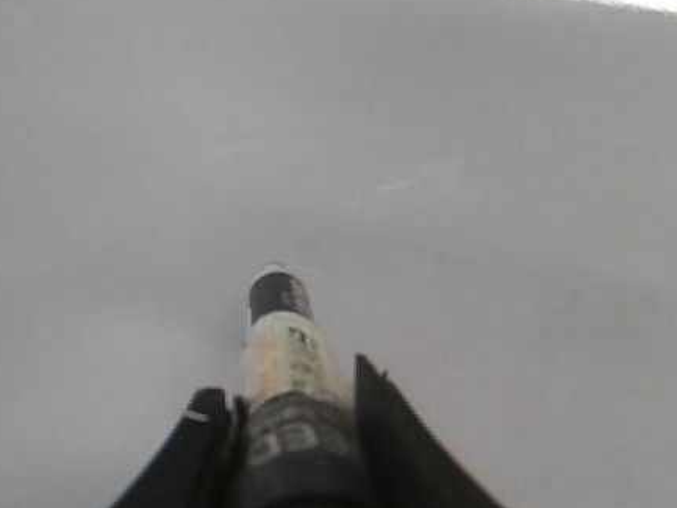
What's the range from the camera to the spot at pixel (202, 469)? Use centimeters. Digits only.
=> 8.6
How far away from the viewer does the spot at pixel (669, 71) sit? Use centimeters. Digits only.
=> 21.1
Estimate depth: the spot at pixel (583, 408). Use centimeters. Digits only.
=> 23.4
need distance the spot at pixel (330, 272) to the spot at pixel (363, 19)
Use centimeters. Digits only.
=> 7.7
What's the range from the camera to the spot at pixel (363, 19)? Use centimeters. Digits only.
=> 22.2
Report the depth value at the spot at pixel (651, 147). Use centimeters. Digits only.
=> 21.6
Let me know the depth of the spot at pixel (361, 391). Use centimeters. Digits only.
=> 11.0
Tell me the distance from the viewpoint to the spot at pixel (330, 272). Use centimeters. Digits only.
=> 24.3
